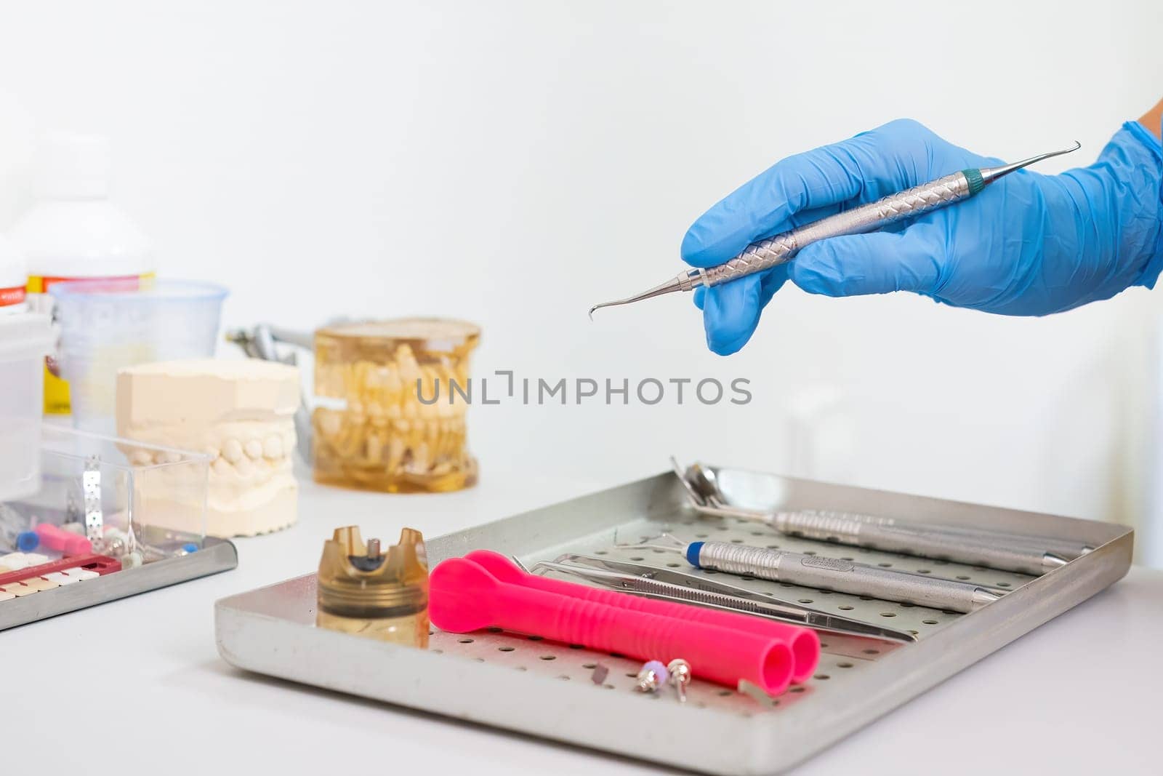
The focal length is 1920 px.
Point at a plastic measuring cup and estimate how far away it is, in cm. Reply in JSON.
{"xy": [128, 334], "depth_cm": 78.6}
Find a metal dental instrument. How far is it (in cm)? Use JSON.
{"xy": [837, 228], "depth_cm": 67.8}
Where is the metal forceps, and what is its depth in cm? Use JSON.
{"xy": [709, 595], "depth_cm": 62.0}
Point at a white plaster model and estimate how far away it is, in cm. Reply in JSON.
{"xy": [222, 433], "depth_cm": 73.5}
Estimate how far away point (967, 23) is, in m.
0.918
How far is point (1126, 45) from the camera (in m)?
0.878
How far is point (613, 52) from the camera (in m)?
1.043
